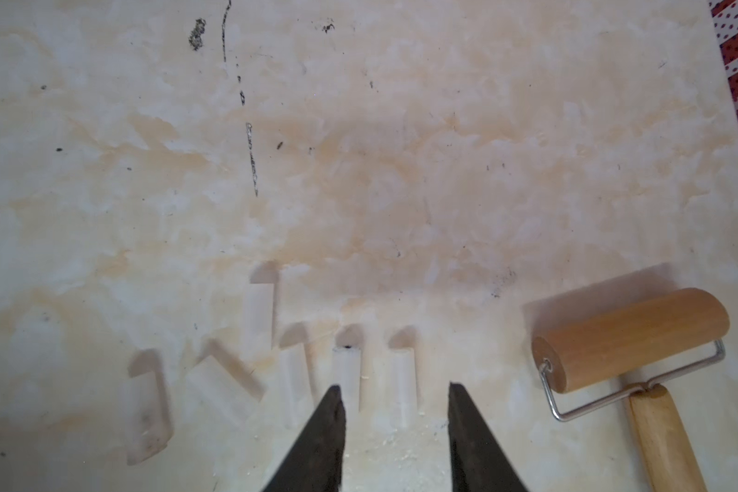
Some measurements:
gripper tip distance to the wooden roller at (627, 339) ... 0.141 metres.
